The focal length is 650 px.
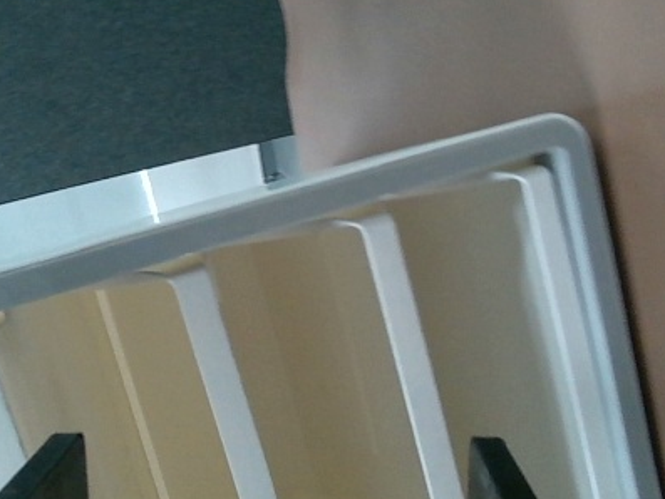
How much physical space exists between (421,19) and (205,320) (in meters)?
0.223

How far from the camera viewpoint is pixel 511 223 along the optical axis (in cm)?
25.8

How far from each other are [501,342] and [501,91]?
0.114m

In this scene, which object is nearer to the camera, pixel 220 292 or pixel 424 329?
pixel 220 292

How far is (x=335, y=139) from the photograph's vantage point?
552mm

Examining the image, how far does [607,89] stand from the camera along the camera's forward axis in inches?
9.23

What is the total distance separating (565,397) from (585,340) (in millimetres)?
26

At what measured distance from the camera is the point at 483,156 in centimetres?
23.1

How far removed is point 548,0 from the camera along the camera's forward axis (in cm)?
25.0

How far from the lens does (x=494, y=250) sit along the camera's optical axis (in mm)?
271

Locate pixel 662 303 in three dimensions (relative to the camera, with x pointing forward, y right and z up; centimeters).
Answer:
(23.8, 12.0, -2.0)

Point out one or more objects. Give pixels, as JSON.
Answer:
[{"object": "drawer fronts", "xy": [329, 372]}]

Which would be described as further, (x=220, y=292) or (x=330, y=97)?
(x=330, y=97)

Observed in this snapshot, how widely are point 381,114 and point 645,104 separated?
0.777 feet

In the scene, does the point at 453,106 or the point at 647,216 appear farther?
the point at 453,106

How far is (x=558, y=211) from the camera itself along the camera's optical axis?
9.81 inches

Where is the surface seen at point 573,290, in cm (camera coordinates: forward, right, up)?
(25.4, 9.3, -1.6)

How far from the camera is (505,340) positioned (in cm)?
28.2
